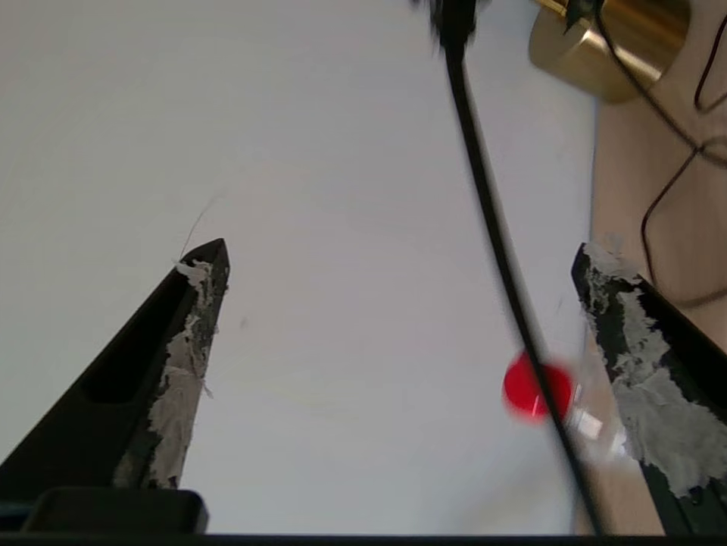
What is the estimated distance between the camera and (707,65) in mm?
468

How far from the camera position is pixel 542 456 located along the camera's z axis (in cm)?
43.6

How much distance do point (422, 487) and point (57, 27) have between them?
1.581 feet

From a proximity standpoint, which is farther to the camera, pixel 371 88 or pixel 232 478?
pixel 371 88

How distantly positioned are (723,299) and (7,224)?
556mm

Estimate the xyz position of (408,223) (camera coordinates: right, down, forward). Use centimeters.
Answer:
(4.1, -4.5, 45.4)

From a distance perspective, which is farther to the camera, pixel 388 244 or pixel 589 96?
pixel 589 96

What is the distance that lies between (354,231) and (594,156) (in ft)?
0.967

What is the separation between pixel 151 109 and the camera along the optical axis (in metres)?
0.410

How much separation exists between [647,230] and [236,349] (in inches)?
15.99

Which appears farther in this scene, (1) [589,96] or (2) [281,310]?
(1) [589,96]

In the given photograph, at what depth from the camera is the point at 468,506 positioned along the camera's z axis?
1.333 ft

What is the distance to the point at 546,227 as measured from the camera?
496 millimetres

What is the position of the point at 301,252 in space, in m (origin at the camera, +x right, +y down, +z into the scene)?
(-0.053, -0.018, 0.418)

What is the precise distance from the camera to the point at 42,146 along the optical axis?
1.239ft

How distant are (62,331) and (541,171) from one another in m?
0.457

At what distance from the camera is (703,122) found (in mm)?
459

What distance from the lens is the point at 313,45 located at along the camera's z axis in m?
0.470

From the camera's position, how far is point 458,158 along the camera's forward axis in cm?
48.6

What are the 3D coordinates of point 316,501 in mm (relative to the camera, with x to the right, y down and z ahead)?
(-36, 174, 373)

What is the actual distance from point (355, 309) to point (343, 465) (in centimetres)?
12.6
